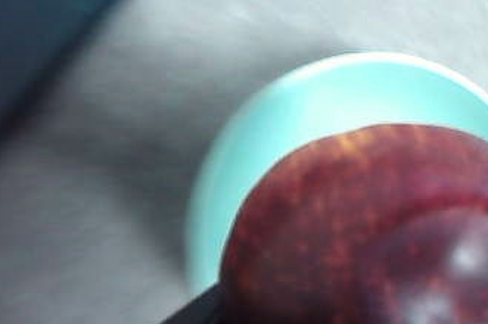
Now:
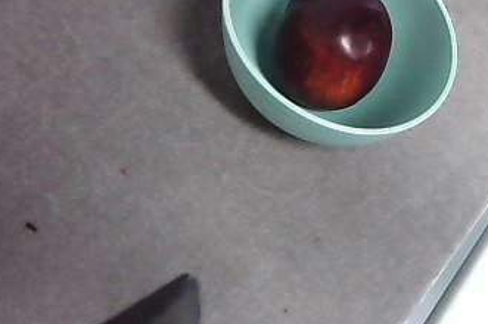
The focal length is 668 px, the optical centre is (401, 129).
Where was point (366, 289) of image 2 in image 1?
out of view
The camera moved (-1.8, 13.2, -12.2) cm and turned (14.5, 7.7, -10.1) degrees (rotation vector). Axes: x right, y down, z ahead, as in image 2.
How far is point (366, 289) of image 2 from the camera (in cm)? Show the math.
Match in image 1: out of view, so can't triangulate
Estimated depth ≈ 33.1 cm
